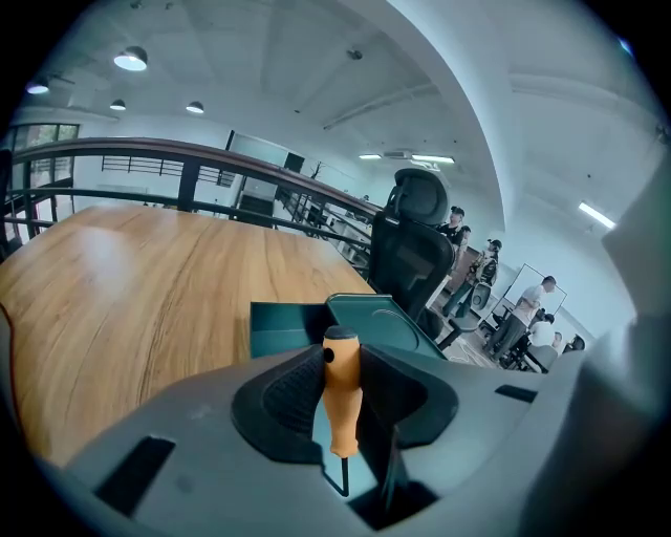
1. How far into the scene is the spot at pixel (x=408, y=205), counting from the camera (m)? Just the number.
0.51
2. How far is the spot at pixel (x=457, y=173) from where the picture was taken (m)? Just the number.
2.97
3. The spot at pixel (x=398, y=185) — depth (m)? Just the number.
0.57
